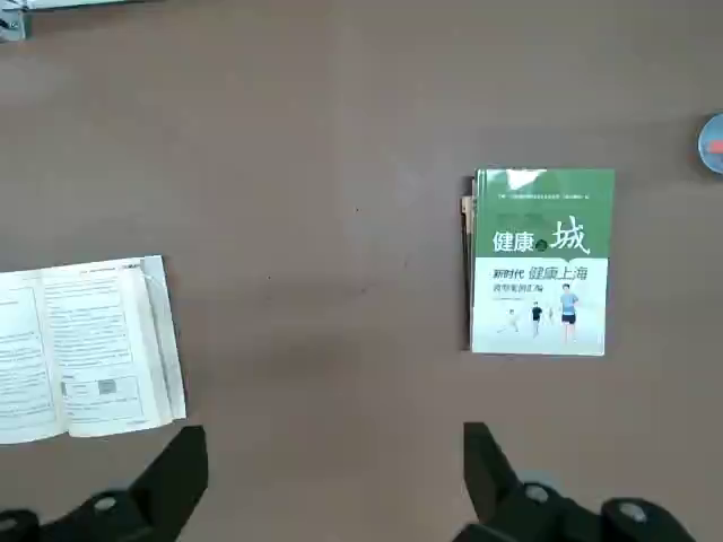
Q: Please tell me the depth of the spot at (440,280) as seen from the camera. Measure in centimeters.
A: 60.9
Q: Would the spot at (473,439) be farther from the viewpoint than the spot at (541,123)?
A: no
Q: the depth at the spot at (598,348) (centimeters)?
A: 57.2
